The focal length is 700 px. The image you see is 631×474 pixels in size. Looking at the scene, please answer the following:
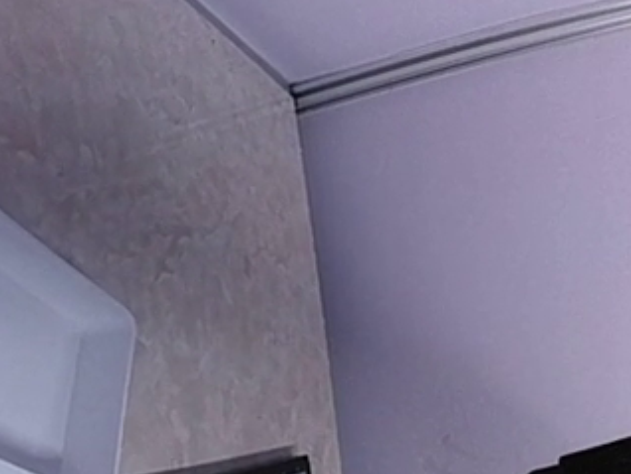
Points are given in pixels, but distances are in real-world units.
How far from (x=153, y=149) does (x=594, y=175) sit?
19.96 inches

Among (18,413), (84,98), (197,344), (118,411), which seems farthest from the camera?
(197,344)

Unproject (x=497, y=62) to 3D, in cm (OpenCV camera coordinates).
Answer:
(22.4, -21.3, 82.5)

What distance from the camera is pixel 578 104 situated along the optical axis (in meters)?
0.78

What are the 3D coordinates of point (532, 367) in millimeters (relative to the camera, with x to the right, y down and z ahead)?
(240, 141, 738)

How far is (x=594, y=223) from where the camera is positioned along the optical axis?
746 millimetres

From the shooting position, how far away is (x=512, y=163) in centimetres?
79.3

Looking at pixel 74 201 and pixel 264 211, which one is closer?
pixel 74 201

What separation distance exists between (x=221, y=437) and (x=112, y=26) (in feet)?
1.01

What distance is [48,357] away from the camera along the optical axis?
1.123 ft

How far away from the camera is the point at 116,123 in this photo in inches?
17.88

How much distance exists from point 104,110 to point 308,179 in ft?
1.50

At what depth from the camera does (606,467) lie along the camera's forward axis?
0.16 m

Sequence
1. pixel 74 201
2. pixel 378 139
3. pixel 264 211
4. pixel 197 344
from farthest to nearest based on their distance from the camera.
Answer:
pixel 378 139 → pixel 264 211 → pixel 197 344 → pixel 74 201

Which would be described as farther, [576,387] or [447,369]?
[447,369]

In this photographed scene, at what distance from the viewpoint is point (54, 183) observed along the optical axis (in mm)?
381

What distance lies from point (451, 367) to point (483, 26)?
398mm

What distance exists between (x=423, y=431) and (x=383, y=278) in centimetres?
18.3

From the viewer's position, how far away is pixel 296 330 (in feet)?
2.23

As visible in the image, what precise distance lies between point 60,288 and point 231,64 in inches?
15.14

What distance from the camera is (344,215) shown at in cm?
85.6

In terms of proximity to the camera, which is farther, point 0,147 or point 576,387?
point 576,387

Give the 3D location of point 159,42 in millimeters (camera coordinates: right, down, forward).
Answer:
(-122, -156, 538)
